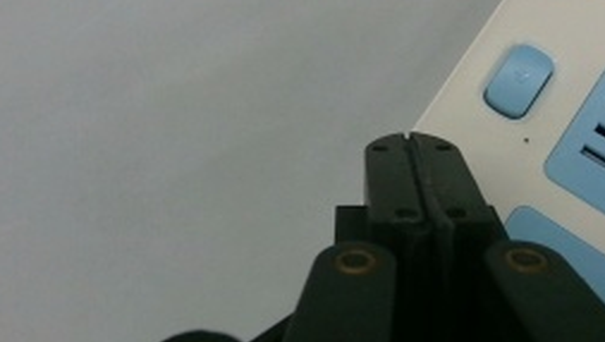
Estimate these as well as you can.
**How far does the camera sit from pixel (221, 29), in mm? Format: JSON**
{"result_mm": 184}

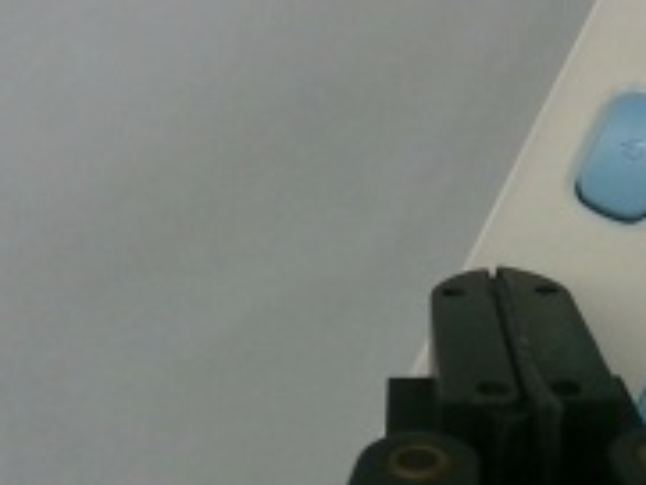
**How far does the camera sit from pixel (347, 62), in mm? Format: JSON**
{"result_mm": 163}

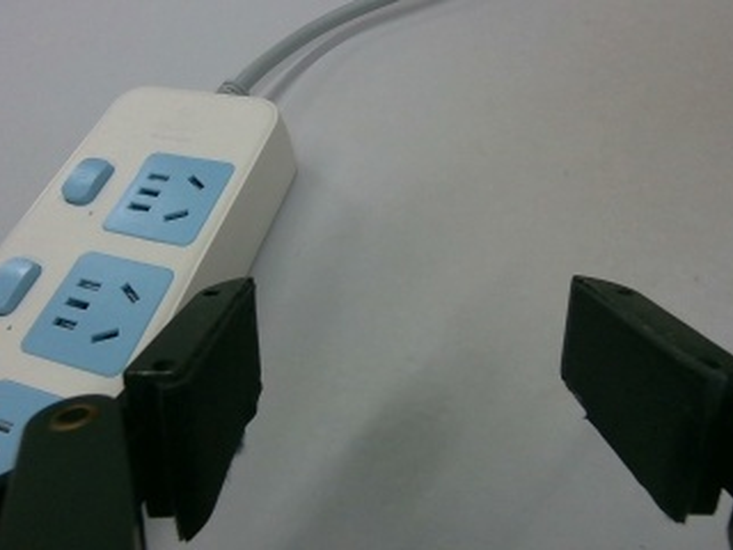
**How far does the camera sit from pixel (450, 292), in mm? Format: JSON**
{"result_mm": 165}

